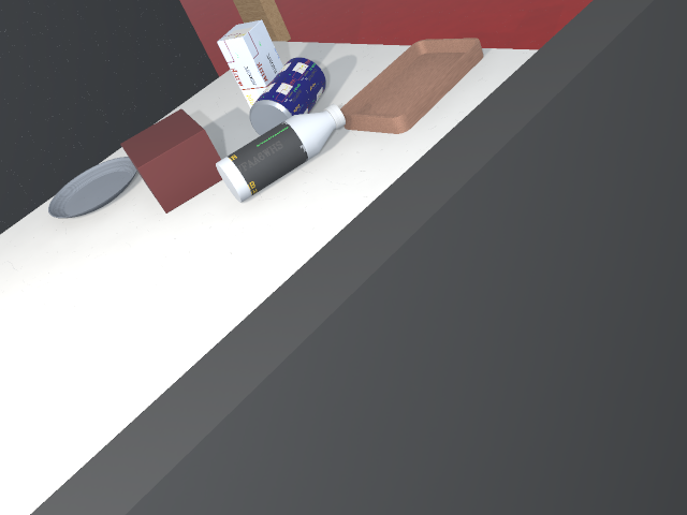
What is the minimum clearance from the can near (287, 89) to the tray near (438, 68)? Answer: 56 mm
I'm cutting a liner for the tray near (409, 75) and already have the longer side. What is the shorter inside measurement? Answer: 103 mm
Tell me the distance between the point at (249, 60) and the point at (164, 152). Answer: 199 mm
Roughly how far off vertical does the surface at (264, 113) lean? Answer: 0 degrees
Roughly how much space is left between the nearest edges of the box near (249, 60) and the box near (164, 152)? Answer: 94 mm
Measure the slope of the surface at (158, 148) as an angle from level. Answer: 1 degree
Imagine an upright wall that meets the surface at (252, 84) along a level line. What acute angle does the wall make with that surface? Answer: 0 degrees
